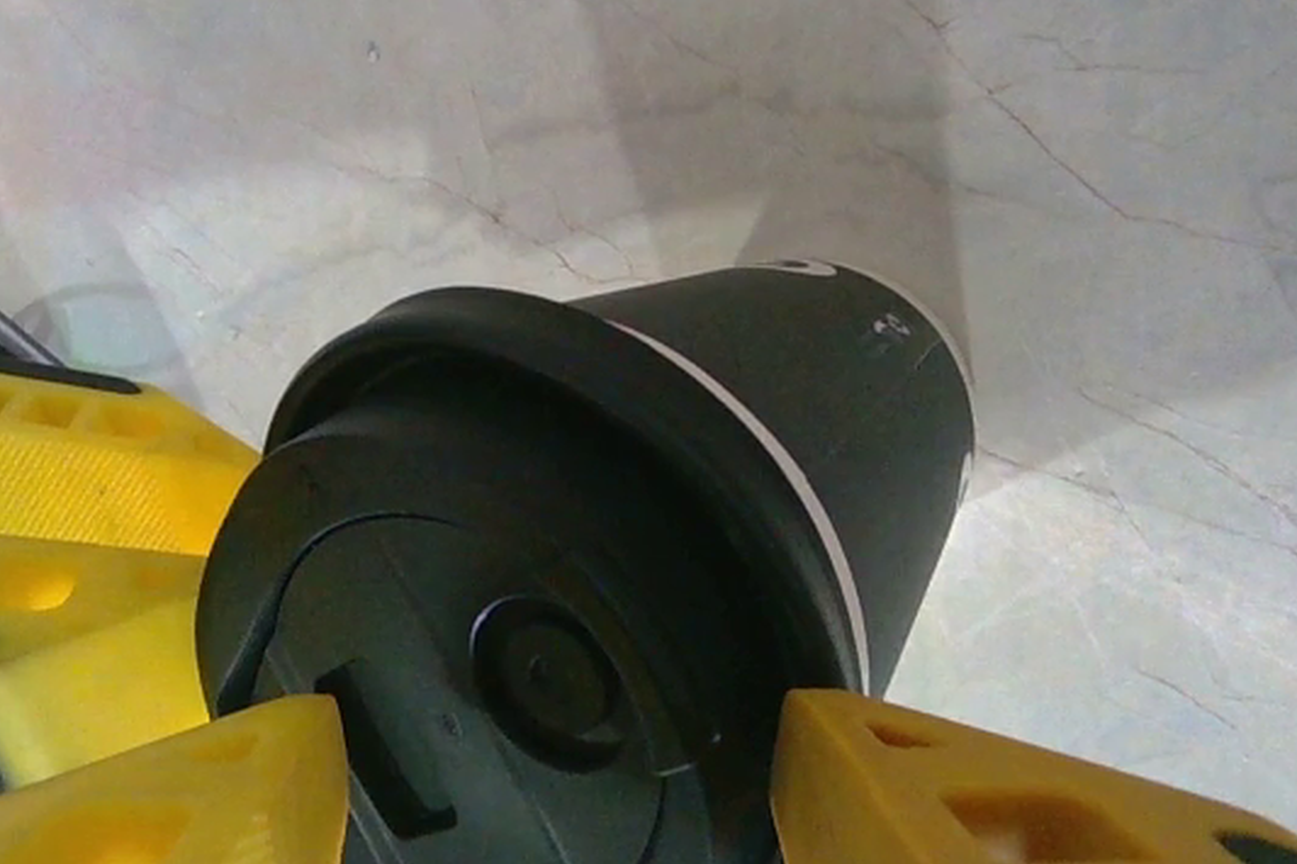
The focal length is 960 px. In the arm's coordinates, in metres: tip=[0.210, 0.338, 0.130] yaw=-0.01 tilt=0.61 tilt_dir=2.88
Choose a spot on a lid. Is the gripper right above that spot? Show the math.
Lid: pixel (538, 629)
Where the gripper would land: (565, 744)
Error right in the picture ≈ -0.005 m
Error up in the picture ≈ 0.010 m
Picture right, in the arm's axes = (cos(yaw), sin(yaw)) = (cos(-0.01), sin(-0.01)) = (1.000, -0.010)
Picture up, in the arm's axes = (-sin(yaw), cos(yaw)) = (0.010, 1.000)
Move = error right · picture right + error up · picture up = -0.005 · (1.000, -0.010) + 0.010 · (0.010, 1.000) = (-0.005, 0.010) m
New position = tip + move = (0.210, 0.338) + (-0.005, 0.010) = (0.205, 0.348) m
Distance to move = √((-0.005)² + 0.010²) = 0.011 m
Lined up (within 0.02 m)? 0.011 < 0.02, so yes
